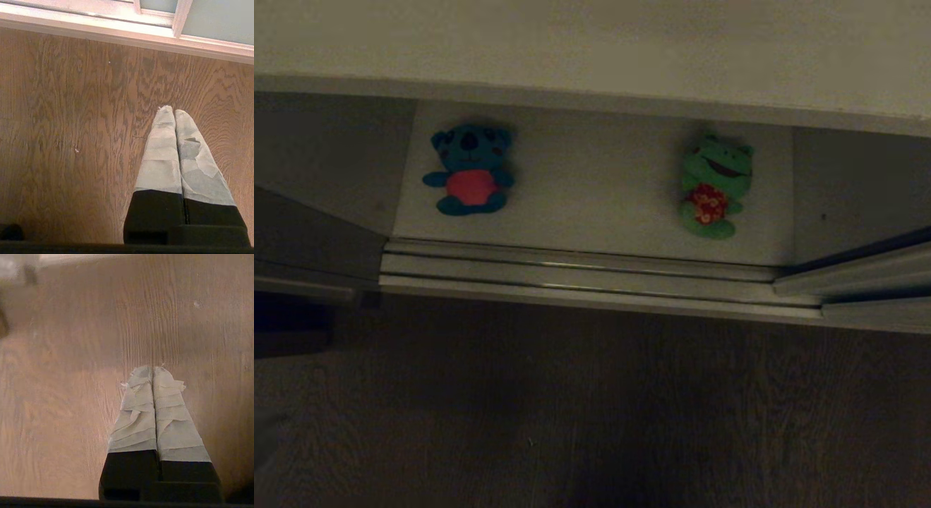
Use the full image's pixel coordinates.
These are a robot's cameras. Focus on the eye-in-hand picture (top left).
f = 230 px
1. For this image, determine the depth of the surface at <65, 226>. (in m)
0.589m
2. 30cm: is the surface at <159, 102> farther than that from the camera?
Yes
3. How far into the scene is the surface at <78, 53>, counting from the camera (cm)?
57.0cm
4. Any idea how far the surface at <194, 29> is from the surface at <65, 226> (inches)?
21.4in
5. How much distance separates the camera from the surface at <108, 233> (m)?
0.580m
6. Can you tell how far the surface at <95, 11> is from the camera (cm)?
49.5cm
